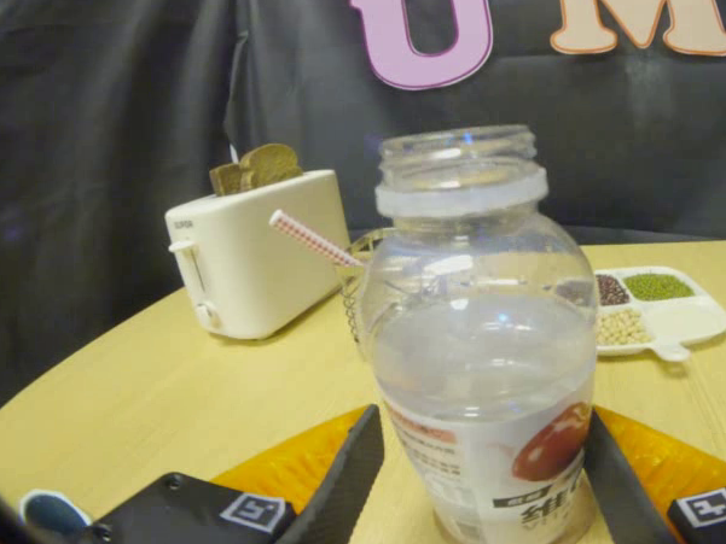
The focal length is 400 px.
Let me know the depth of pixel (550,362).
[A] 37 mm
[B] 78 mm
B
I need the actual distance from pixel (372,351) to pixel (550,362), not the on-screen one.
[A] 117 mm
[B] 43 mm
[C] 26 mm
[D] 71 mm
B
Along the viewing direction, how far away is pixel (520,489)?
[A] 59 mm
[B] 92 mm
B
Which is farther out, pixel (399,175) or pixel (703,48)?
[A] pixel (703,48)
[B] pixel (399,175)
A
Which object, pixel (274,349) or pixel (429,376), has more distance to the camera?
[A] pixel (274,349)
[B] pixel (429,376)
A
what depth is pixel (372,351) at
[A] 182 mm
[B] 97 mm
[C] 51 mm
B
